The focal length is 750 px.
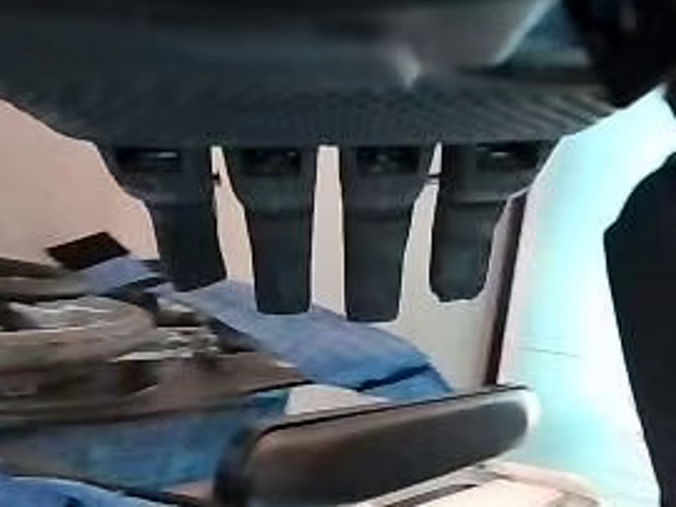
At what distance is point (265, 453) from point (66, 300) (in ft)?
1.044

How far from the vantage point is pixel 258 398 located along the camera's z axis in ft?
1.947

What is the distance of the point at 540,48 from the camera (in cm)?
6.7

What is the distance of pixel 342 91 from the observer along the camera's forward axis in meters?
0.073

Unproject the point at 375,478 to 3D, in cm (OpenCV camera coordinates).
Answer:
(2.2, 12.8, 41.8)

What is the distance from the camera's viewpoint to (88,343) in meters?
0.533

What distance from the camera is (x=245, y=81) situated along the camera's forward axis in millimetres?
69

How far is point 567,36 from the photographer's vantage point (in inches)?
2.56

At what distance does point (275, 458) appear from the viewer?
0.364m

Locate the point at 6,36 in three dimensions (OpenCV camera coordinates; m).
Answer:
(-0.025, -0.016, 0.062)

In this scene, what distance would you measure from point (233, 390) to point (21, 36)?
53.4cm

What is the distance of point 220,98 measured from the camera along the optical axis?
0.074 metres

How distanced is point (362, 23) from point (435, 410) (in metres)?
0.448

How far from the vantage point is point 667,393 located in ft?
0.243

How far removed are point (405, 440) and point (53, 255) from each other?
632 mm

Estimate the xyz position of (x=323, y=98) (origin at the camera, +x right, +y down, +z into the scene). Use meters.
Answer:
(-0.001, -0.014, 0.077)

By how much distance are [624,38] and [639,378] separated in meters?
0.035
